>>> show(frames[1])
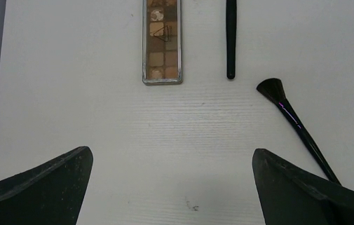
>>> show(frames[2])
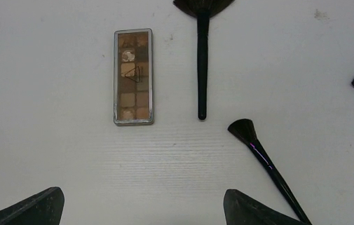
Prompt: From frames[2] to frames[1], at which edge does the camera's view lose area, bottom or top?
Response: Top

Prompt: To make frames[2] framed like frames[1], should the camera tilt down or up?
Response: Down

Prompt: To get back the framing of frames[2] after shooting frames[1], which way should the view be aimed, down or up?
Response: Up

